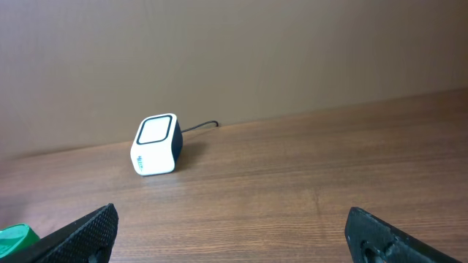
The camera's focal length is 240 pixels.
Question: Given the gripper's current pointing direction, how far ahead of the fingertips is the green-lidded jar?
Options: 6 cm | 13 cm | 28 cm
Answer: 13 cm

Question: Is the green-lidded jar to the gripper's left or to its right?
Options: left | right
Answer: left

